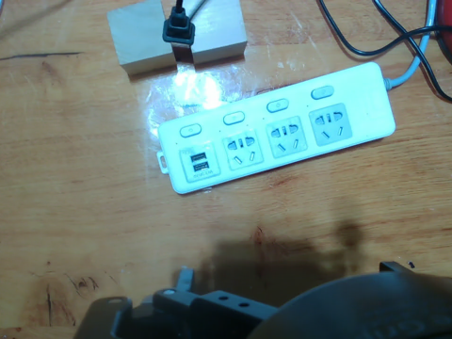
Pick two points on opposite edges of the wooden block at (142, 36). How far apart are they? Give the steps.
Actual span ≈ 4.3 cm
Edge pixels: (114, 44), (161, 32)
Apparent span = √((161 − 114)² + (44 − 32)²) = 49 px
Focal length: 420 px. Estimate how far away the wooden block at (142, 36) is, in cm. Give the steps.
Depth = focal length × actual span / apparent span = 420 × 4.3 / 49 = 36.9 cm
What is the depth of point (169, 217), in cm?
42.8
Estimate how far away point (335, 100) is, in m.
0.392
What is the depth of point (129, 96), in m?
0.425
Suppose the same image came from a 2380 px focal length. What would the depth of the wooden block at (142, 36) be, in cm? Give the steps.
Depth = focal length × actual span / apparent span = 2380 × 4.3 / 49 = 208.9 cm
